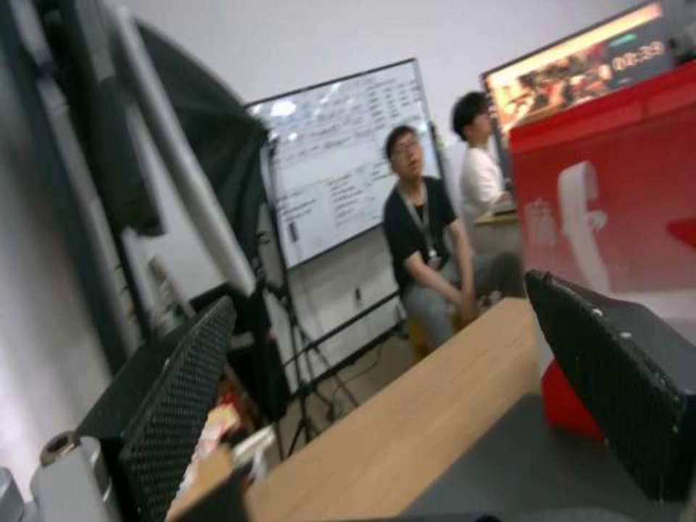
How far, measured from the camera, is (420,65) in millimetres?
2912

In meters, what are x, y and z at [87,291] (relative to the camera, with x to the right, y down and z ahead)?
(-0.427, 0.037, 0.580)

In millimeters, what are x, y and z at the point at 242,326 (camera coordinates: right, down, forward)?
(-677, 316, 2317)

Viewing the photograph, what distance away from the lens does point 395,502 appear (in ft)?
1.463

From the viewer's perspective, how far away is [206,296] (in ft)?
7.857

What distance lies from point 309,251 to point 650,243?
7.492 ft

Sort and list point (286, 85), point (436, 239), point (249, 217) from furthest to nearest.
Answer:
1. point (286, 85)
2. point (436, 239)
3. point (249, 217)

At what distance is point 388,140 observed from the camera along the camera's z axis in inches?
76.31

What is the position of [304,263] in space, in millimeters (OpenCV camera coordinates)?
(-292, 6, 2539)

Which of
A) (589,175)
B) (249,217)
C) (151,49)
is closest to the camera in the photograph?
(589,175)

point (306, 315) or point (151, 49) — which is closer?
point (151, 49)

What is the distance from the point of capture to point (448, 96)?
3.010 meters

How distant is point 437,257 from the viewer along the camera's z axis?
195.0cm

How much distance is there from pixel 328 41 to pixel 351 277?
4.385 feet

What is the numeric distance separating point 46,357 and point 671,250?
810mm

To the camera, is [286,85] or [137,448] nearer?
[137,448]

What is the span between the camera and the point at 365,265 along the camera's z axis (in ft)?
9.075

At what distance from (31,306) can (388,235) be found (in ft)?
5.273

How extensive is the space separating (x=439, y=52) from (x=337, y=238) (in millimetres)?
1531

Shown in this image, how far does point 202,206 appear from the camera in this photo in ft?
3.350

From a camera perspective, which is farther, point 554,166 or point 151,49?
point 151,49

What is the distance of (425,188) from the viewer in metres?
1.957

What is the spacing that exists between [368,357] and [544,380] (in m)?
2.270
